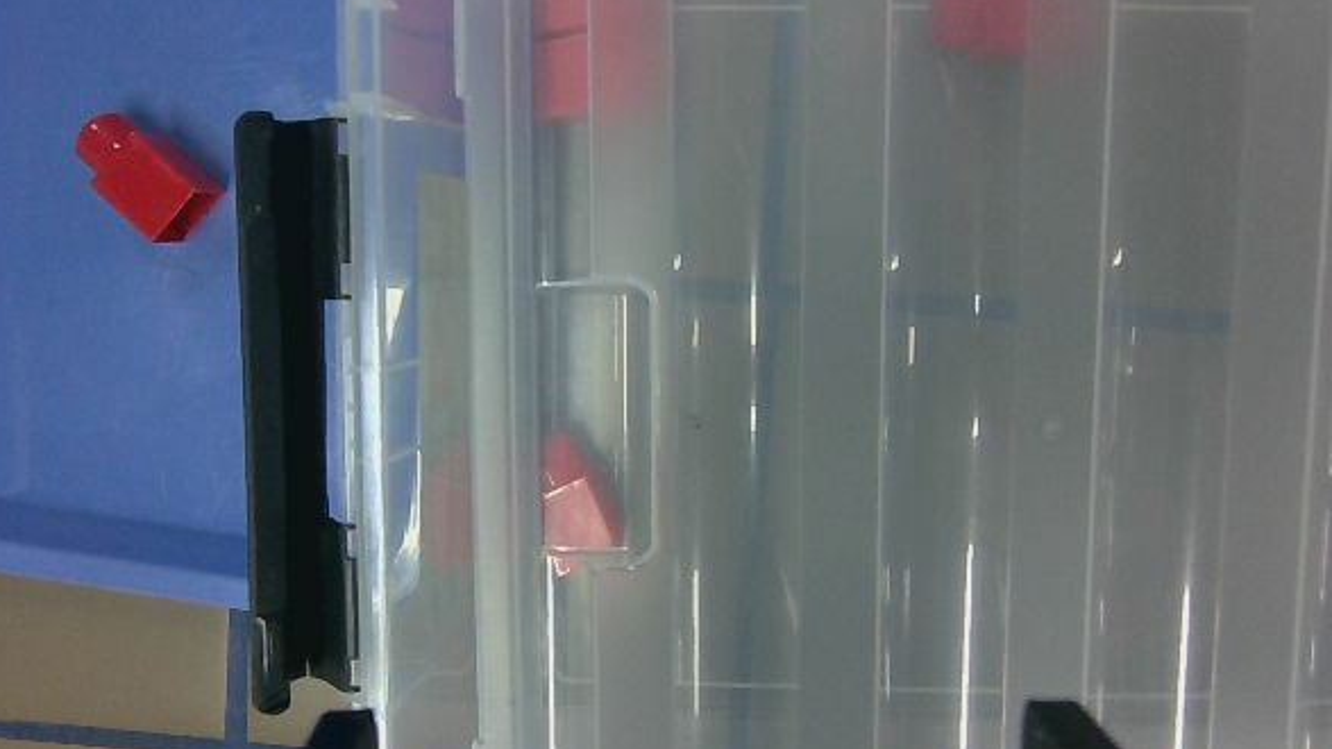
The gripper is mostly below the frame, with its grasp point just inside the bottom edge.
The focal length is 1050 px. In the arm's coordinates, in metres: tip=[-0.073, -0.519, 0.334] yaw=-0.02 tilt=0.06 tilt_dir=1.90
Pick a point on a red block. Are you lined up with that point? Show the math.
Red block: at (144, 175)
Going straight down, the gripper lands at: (660, 436)
Error right in the image: about -0.218 m
Error up in the image: about 0.121 m
Image right, in the arm's axes = (cos(yaw), sin(yaw)) = (cos(-0.02), sin(-0.02)) = (1.000, -0.020)
Image up, in the arm's axes = (-sin(yaw), cos(yaw)) = (0.020, 1.000)
Move = error right * image right + error up * image up = -0.218 * (1.000, -0.020) + 0.121 * (0.020, 1.000) = (-0.216, 0.125) m
New position = tip + move = (-0.073, -0.519) + (-0.216, 0.125) = (-0.289, -0.394) m
Distance to move = sqrt((-0.216)^2 + 0.125^2) = 0.250 m
Lined up (within 0.02 m)? 0.250 >= 0.02, so no
